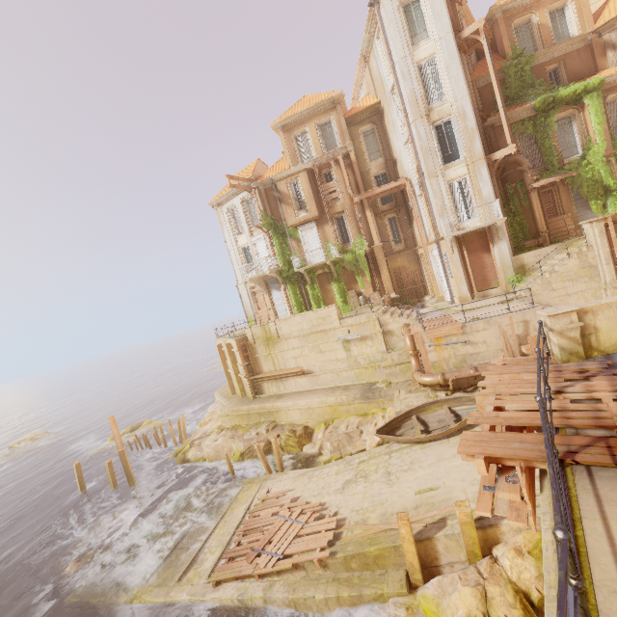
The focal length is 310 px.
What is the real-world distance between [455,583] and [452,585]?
4.0 inches

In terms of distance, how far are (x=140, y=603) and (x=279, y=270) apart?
21.7 metres

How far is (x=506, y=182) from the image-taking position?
20.8 m

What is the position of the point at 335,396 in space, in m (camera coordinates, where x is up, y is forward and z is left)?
(-5.77, 20.19, -1.73)

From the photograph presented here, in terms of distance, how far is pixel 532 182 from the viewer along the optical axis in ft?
65.0

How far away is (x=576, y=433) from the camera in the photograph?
462cm

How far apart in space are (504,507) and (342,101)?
28.8 metres

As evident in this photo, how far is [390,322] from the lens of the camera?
20.0 m

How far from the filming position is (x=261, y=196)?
1082 inches

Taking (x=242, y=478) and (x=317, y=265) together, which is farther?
(x=317, y=265)

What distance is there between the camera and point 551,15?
2167cm

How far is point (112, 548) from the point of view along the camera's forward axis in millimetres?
16641

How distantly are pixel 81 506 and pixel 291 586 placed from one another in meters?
22.1

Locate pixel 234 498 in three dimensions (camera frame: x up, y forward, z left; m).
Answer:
(-10.49, 17.00, 4.06)

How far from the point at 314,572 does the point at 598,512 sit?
10.5 meters

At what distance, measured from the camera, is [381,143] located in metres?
25.8

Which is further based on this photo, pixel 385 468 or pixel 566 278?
pixel 566 278

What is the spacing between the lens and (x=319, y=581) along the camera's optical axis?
33.9ft

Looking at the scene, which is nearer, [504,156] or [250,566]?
[250,566]

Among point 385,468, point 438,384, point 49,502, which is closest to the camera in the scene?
point 385,468

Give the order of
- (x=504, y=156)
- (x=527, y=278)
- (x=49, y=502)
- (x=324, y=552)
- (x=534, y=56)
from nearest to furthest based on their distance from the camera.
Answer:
(x=324, y=552), (x=527, y=278), (x=504, y=156), (x=534, y=56), (x=49, y=502)

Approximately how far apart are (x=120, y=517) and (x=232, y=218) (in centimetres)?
2488

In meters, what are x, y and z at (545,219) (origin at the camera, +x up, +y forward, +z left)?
(5.83, 20.16, -15.46)
